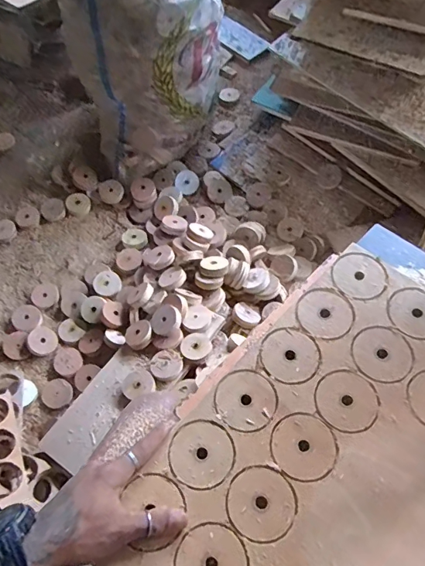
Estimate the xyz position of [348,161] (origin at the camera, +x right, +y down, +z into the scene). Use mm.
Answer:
(367, -322, 1214)

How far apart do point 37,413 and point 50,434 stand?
130mm

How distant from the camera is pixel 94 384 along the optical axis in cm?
88.4

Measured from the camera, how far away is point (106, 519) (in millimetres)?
354

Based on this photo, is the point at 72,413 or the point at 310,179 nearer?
the point at 72,413

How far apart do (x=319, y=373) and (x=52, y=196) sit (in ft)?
3.576

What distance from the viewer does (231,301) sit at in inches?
40.23

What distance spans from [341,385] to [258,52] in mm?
1422

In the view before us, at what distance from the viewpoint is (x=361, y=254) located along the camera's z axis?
1.799 ft

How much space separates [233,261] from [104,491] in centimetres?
69.3

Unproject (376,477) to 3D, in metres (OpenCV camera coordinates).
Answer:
(0.155, 0.185, 0.403)

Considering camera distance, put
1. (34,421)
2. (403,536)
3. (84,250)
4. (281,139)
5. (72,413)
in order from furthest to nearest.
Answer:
(281,139), (84,250), (34,421), (72,413), (403,536)

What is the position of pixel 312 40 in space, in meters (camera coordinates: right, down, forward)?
(0.237, -0.573, 1.091)

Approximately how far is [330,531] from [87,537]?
0.212 meters

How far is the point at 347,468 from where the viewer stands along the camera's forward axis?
0.408 meters

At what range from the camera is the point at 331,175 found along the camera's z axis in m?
1.217

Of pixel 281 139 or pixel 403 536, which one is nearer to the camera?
pixel 403 536

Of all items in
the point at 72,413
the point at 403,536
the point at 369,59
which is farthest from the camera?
the point at 369,59

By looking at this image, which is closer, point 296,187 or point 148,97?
point 148,97

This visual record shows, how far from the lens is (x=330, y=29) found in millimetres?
1097

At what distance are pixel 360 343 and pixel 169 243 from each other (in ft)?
2.239

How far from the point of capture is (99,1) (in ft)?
2.987

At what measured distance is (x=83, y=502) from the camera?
0.361 meters
